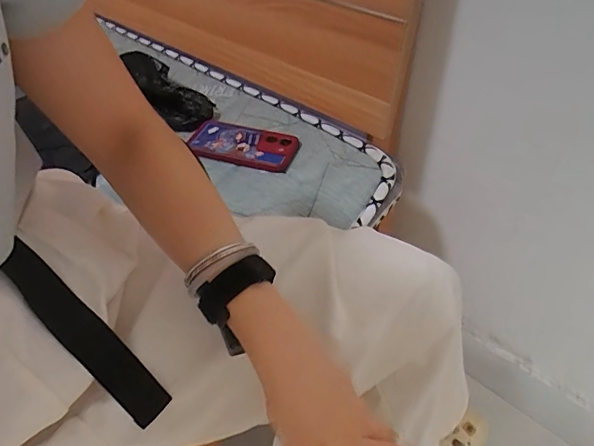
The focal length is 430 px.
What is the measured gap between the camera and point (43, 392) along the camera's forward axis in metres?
0.305

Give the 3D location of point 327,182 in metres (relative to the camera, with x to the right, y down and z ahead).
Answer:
(0.043, -0.057, 0.609)

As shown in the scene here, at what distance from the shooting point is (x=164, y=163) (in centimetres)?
31.9

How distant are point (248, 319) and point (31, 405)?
16.1 centimetres

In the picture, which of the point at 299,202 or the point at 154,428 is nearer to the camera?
the point at 154,428

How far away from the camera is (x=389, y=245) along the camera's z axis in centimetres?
47.0

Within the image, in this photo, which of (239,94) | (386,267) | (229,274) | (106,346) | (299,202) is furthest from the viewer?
(239,94)

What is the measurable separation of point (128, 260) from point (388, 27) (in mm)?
420

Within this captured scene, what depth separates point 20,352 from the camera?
30.2cm

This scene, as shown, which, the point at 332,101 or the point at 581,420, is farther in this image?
the point at 581,420

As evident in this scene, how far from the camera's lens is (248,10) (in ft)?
2.306

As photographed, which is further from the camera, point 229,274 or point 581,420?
point 581,420

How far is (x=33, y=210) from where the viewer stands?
33.8 cm

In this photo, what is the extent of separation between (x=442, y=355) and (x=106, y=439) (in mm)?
330

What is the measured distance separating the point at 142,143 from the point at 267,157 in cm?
33.1

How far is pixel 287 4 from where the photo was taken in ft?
2.136

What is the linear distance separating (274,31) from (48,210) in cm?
48.0

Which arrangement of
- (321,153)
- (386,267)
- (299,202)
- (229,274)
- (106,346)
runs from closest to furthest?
(229,274) → (106,346) → (386,267) → (299,202) → (321,153)

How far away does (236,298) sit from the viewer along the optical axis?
0.988 ft

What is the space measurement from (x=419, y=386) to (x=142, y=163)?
0.374 metres

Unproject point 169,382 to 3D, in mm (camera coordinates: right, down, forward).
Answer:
(-110, 138, 376)

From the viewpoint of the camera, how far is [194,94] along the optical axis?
2.365 feet

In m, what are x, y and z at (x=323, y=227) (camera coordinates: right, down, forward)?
(0.028, 0.005, 0.465)
